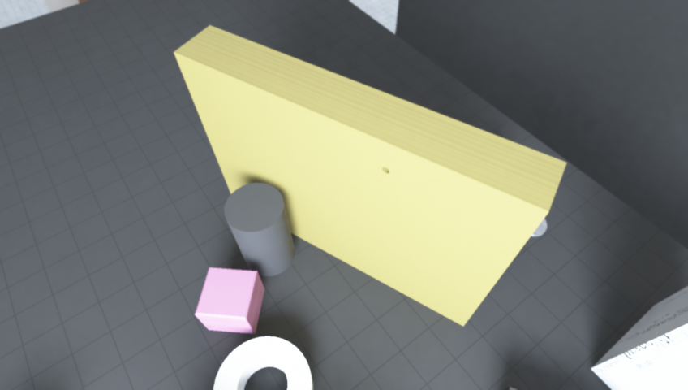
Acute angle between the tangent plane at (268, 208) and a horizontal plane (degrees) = 0
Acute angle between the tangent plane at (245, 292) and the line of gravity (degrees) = 89
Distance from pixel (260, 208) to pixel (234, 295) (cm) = 6.1
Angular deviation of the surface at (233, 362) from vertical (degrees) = 90
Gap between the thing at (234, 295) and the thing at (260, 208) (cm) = 1.0
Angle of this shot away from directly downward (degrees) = 35
